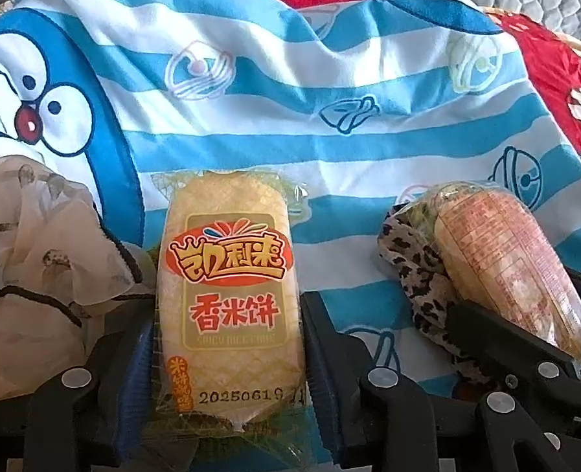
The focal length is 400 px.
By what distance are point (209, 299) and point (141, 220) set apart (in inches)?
3.10

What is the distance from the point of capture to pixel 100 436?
63 mm

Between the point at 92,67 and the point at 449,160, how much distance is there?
7.53 inches

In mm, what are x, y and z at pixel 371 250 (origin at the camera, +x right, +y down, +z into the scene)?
(35, 6, 172)

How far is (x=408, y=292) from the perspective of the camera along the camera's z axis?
5.87 inches

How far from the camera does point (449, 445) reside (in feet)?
0.236

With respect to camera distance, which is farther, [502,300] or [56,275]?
[502,300]

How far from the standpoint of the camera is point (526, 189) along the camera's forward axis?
0.195 m

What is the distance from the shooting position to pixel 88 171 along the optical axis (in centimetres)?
16.9

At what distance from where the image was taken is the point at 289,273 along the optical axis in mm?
114

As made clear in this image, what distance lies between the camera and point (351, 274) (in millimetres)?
165

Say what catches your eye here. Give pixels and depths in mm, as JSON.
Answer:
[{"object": "face-up rice cracker pack", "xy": [231, 292], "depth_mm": 107}, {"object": "leopard scrunchie", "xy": [409, 272], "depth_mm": 150}]

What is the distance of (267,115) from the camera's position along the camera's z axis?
19.9 centimetres

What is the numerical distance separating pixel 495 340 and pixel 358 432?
0.069 m

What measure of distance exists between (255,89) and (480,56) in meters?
0.125

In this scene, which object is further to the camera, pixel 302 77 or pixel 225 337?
pixel 302 77

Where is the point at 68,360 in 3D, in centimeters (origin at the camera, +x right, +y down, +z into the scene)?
(-5.4, 3.2, 8.5)

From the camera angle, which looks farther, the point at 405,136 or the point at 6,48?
the point at 405,136
